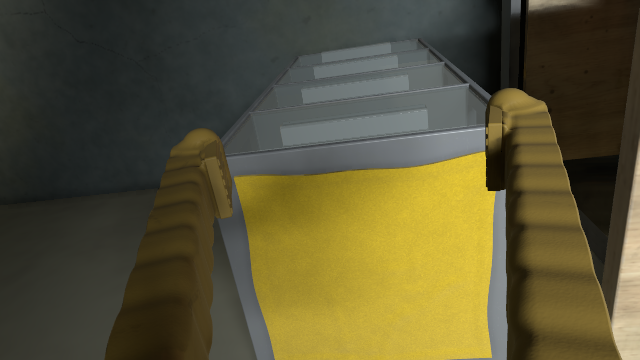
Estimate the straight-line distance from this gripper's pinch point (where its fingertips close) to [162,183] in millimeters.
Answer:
100

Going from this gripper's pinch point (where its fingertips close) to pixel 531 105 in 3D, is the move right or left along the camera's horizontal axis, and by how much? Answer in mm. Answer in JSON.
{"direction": "right", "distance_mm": 80}

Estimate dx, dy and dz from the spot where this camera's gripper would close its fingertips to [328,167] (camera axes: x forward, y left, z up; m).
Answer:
(0.296, 0.007, -0.004)

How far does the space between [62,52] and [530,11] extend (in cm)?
138.9

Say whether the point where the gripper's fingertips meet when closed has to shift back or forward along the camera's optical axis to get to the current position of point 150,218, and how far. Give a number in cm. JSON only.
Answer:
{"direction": "back", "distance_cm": 8.1}

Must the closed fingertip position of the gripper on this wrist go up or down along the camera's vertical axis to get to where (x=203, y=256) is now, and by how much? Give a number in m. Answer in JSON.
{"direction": "down", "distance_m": 0.045}

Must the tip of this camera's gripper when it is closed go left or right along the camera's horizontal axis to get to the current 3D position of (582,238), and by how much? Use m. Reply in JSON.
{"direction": "right", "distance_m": 0.046}

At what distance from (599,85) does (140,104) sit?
135.6 cm

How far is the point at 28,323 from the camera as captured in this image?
0.939m

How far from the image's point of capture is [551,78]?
106.8cm

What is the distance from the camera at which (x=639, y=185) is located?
505 millimetres

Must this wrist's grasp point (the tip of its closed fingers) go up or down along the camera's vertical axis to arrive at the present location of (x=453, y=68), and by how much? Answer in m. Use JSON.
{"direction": "up", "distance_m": 0.192}

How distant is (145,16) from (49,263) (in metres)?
0.777

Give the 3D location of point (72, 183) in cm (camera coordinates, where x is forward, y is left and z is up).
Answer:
(159.5, 92.2, -1.3)

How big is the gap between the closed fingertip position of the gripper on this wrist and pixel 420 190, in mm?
315

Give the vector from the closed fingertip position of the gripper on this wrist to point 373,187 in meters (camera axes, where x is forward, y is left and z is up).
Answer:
(0.298, -0.049, -0.028)

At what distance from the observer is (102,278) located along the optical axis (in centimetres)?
106.2

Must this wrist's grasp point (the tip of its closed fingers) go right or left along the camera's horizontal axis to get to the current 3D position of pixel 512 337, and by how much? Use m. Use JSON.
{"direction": "right", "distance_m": 0.023}

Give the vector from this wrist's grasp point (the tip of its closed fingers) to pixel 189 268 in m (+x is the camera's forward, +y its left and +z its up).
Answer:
(-0.110, 0.054, -0.044)

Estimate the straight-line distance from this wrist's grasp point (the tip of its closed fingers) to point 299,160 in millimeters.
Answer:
298
